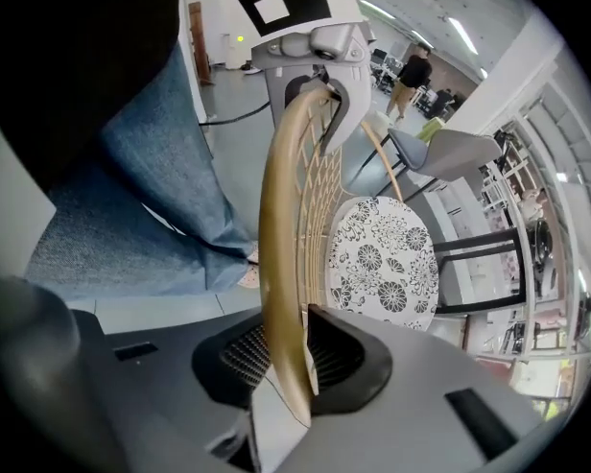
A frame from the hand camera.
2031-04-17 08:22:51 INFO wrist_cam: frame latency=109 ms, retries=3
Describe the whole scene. A gripper holds a curved, light brown rim attached to a woven lattice, beside a round white pad with a black floral pattern. Someone in blue jeans stands close by on the left, and another person in a dark top and tan trousers is further back. A grey chair and a bright area with white framing are on the right.
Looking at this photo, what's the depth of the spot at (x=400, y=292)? Approx. 0.338 m
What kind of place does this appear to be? It appears to be an indoor office or lab-like room with a pale floor and ceiling lights.
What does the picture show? A wide-angle view from a gripper holding the curved rim of a woven item in a bright indoor room, with people and chairs nearby.
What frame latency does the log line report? 109 ms
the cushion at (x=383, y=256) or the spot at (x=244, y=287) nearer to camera The cushion at (x=383, y=256)
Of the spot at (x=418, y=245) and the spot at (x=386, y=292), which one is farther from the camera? The spot at (x=418, y=245)
